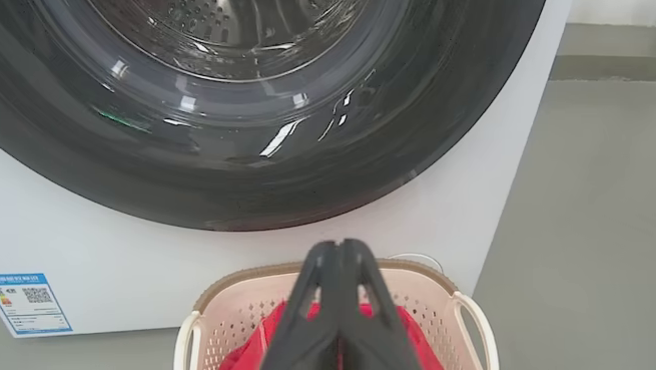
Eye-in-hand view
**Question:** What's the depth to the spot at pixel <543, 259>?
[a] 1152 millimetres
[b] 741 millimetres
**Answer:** [b] 741 millimetres

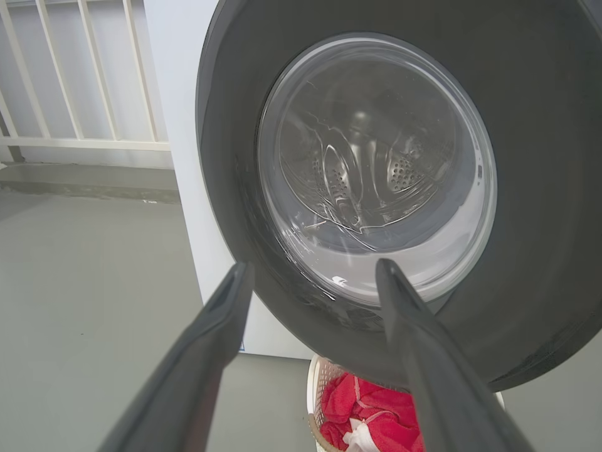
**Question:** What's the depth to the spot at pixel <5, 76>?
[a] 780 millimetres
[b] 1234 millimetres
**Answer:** [b] 1234 millimetres

